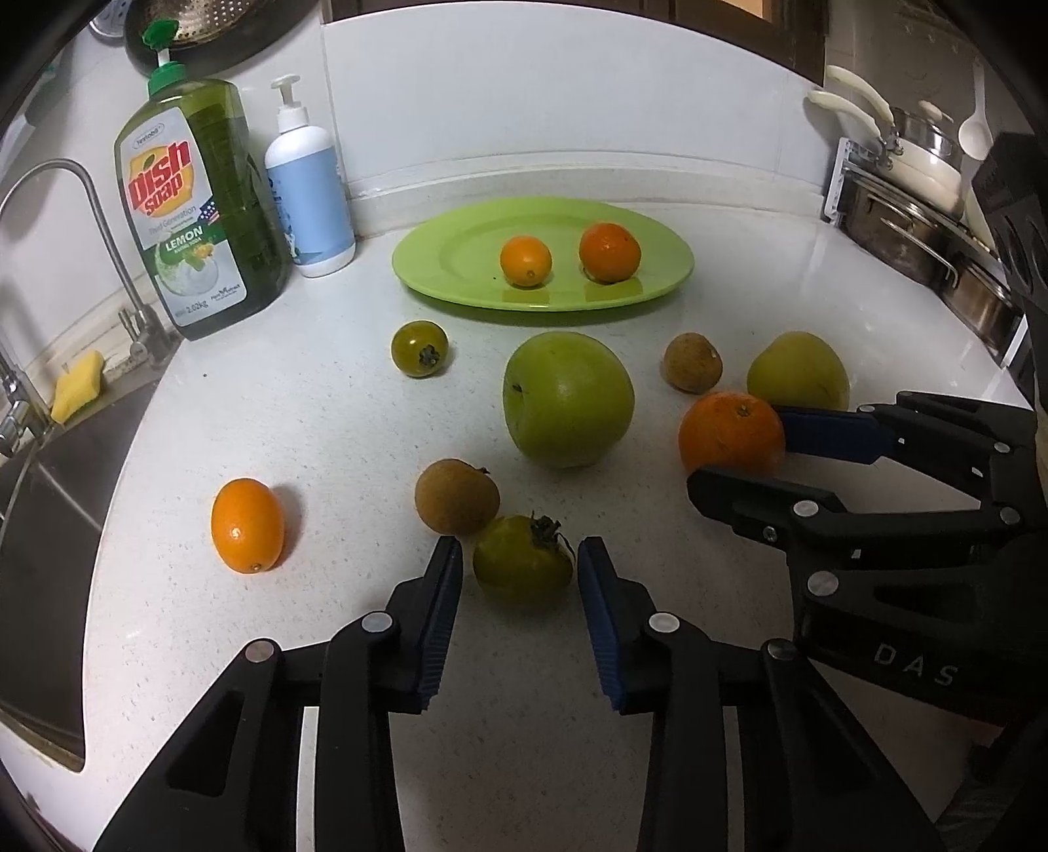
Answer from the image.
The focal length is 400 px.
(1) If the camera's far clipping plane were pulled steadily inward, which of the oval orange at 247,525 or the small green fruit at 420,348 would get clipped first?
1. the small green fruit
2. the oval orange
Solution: 1
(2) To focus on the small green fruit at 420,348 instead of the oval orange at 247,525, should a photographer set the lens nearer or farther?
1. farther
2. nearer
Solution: 1
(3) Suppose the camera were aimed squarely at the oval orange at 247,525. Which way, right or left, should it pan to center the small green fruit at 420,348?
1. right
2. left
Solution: 1
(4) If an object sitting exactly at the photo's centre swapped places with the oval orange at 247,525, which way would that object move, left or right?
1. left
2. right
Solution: 1
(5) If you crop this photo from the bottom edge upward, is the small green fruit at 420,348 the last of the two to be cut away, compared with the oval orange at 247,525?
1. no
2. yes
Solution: 2
